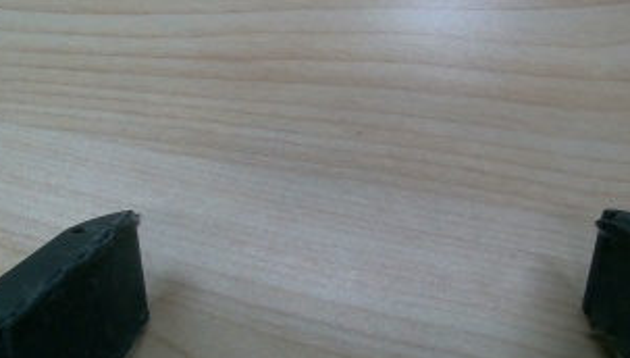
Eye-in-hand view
foreground pick, the spot at x=398, y=150 vs the spot at x=425, y=30: the spot at x=398, y=150
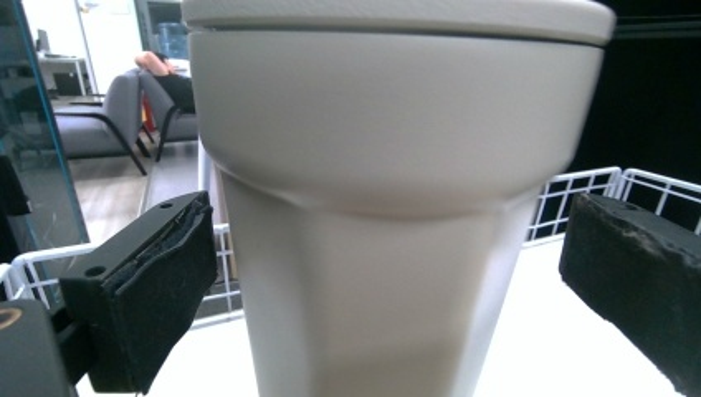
foreground pick, the spot at x=149, y=194 vs the spot at x=45, y=131: the spot at x=45, y=131
